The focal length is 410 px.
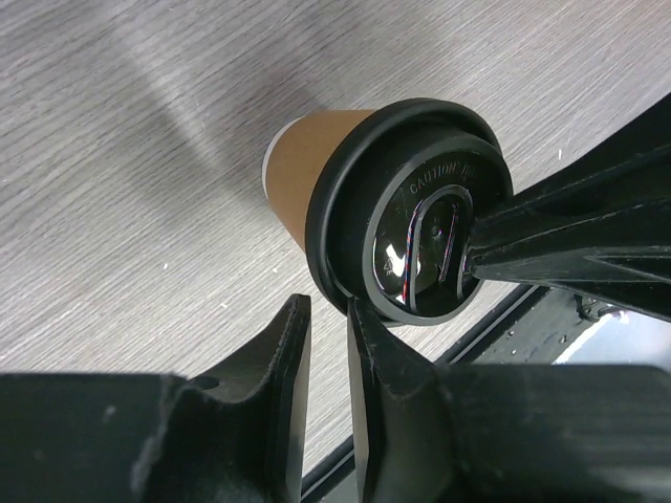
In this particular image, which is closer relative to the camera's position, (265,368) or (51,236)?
(265,368)

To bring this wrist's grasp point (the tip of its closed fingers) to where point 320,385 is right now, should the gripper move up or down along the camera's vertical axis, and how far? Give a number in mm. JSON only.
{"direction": "down", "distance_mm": 76}

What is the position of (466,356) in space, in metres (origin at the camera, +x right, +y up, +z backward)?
(0.122, -0.097, -0.385)

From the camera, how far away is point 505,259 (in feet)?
0.43

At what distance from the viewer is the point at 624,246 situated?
106mm

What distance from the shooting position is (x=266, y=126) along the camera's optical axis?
205mm

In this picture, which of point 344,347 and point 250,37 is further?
point 344,347

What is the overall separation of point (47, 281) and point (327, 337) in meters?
0.16

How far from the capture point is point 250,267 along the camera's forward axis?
0.756 feet

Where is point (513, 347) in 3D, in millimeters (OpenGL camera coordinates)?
(177, -94, -409)

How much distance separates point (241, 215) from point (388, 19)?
0.13 m

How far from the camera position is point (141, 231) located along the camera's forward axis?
0.19 meters

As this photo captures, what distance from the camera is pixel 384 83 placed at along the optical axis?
22.8cm

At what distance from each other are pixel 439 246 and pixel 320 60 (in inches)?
4.68

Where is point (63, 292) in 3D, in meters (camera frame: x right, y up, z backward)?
(-0.126, -0.018, -0.188)

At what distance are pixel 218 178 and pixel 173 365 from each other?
108mm

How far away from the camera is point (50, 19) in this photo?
15.0 centimetres

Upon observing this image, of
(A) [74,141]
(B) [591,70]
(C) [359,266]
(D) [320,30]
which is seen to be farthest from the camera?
(B) [591,70]

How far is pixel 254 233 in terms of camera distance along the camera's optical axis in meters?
0.22

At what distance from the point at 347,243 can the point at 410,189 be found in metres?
0.03

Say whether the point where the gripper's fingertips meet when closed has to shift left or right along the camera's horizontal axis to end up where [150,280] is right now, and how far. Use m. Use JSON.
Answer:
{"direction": "left", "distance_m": 0.090}

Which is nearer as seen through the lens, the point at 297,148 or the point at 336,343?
the point at 297,148

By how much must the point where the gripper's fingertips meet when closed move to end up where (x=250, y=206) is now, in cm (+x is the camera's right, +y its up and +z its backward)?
(-4.2, 4.3, -6.8)

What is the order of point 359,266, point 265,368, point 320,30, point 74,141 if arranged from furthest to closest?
point 320,30
point 74,141
point 359,266
point 265,368

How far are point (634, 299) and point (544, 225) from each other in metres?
0.04

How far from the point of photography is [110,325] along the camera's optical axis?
204 mm

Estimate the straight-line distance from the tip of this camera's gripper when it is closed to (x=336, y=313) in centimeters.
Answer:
12.8
